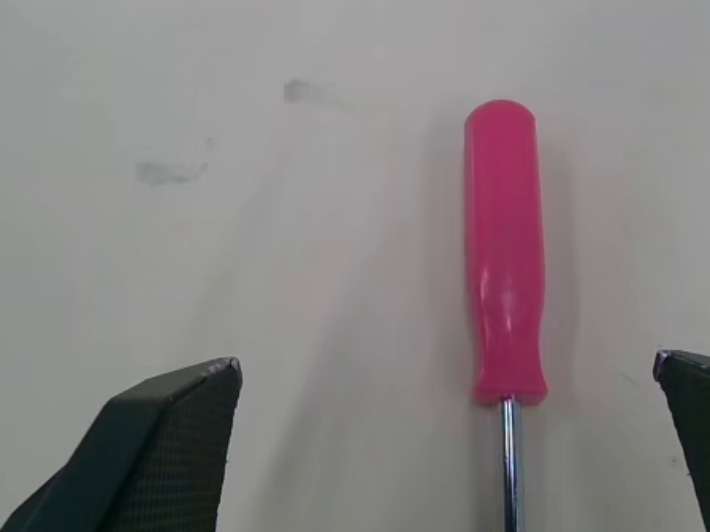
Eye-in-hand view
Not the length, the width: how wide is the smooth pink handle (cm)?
1.9 cm
